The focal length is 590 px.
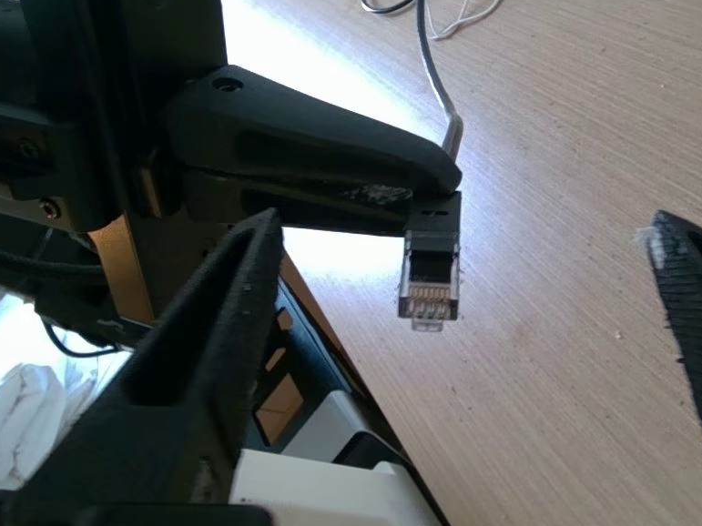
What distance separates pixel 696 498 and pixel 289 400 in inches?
15.20

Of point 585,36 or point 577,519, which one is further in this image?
point 585,36

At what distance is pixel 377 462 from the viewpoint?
0.47 m

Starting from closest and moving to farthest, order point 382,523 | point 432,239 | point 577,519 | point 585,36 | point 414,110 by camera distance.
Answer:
point 432,239, point 577,519, point 382,523, point 585,36, point 414,110

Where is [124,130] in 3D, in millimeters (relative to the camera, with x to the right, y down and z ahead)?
(-55, -32, 150)

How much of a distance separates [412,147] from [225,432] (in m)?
0.08

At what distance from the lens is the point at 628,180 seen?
14.62 inches

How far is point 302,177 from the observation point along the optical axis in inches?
5.86

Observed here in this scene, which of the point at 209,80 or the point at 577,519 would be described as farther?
the point at 577,519

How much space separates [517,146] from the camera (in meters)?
0.46

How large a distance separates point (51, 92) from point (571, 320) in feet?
1.06

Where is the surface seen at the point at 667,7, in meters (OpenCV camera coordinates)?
(0.220, -0.178, 0.384)

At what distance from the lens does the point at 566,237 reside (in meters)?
0.40

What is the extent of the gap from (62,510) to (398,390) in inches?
16.76

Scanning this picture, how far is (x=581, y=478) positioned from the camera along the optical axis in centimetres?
34.1

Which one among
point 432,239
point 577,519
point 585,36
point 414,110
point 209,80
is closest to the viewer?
point 432,239

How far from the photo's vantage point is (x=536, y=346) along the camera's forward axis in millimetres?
390

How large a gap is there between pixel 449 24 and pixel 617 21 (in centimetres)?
19.4

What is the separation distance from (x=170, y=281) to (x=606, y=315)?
27.7 centimetres

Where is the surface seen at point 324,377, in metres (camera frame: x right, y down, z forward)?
(-0.025, 0.106, 0.563)

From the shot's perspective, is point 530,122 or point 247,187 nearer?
point 247,187

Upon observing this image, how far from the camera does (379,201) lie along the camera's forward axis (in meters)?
0.15

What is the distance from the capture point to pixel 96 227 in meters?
0.15
